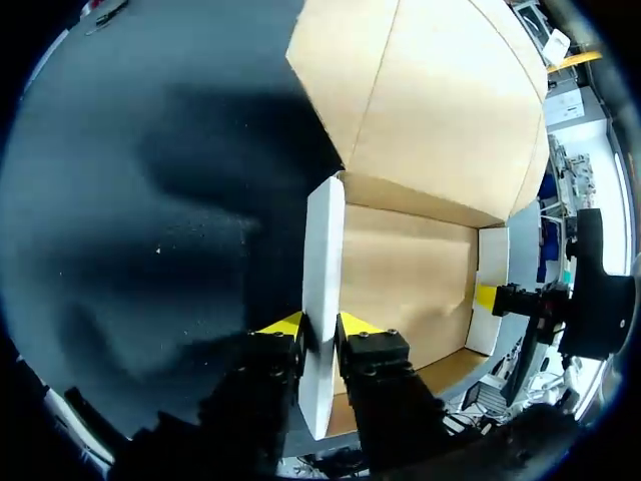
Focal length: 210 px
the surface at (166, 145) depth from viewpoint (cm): 9.0
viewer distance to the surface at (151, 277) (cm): 8.6
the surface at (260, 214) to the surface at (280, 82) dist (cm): 9.5
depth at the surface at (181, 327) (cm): 9.0
